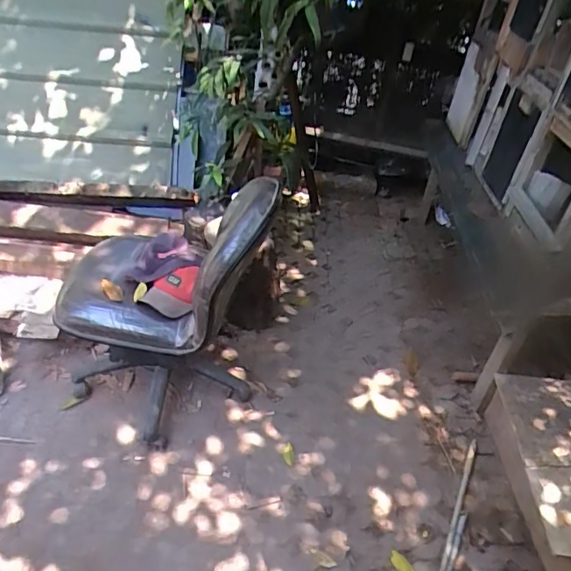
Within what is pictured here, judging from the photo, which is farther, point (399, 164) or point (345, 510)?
point (399, 164)

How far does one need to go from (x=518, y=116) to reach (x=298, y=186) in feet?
3.839

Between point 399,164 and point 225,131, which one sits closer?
point 225,131

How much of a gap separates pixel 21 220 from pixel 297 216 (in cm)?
130.1

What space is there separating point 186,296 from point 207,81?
2.917 ft

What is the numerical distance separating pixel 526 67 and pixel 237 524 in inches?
66.70

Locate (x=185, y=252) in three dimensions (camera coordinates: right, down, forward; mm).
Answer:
(-302, -99, 1589)

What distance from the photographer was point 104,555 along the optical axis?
1.365 meters

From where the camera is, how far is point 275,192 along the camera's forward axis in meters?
1.444

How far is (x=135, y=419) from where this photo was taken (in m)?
1.682

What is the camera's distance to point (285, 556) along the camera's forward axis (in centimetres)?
140.3

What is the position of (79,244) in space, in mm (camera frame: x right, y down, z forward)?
(-836, -165, 2141)

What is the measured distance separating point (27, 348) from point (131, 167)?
91.8 cm

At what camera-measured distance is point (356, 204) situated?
112.07 inches

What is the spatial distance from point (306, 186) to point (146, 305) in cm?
149.3

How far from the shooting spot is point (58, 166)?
2.320 metres

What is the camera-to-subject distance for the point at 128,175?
2.360 meters

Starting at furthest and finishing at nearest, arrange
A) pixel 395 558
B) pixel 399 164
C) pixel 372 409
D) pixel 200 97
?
pixel 399 164 → pixel 200 97 → pixel 372 409 → pixel 395 558

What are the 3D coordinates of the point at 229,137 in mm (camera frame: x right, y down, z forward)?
(-236, -621, 2210)

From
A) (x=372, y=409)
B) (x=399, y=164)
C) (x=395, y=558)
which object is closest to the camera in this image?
(x=395, y=558)

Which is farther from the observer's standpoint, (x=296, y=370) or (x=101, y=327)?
(x=296, y=370)

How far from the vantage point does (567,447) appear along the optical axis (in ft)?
4.973

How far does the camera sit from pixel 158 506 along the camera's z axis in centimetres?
148.7
